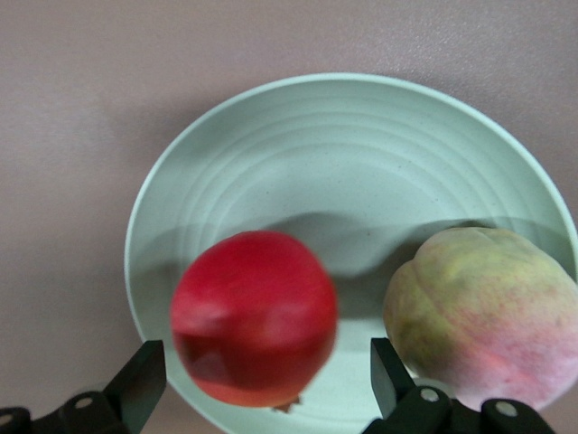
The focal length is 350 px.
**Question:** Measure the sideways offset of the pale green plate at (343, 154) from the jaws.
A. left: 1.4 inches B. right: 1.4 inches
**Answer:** B

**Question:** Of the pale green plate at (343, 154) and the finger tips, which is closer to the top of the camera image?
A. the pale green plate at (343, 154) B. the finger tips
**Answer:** A

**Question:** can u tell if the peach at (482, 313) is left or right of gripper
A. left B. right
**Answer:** B

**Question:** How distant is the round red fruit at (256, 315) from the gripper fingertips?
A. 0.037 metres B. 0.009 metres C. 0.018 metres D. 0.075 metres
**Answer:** A

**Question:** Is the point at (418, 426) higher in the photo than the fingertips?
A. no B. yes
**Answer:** A

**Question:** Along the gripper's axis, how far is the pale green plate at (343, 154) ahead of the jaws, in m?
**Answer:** 0.019 metres.

